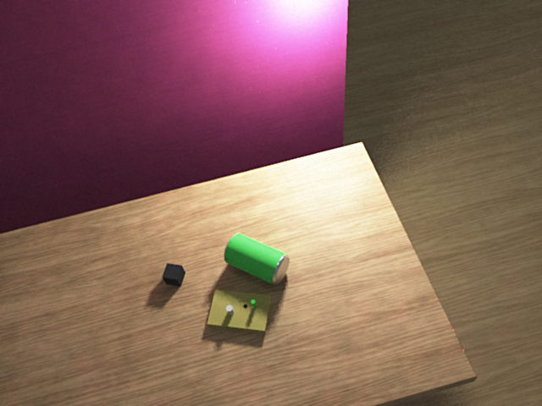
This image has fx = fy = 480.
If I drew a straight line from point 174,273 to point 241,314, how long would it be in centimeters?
16 cm
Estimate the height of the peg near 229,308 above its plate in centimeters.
2 cm
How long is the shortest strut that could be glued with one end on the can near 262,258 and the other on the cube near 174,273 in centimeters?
9 cm
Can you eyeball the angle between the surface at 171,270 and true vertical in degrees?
90 degrees
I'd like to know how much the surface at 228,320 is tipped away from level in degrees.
0 degrees
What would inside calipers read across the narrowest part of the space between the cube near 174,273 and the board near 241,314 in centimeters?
8 cm
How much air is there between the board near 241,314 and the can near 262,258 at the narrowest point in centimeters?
2 cm
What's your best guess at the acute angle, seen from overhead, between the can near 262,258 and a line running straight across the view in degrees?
29 degrees
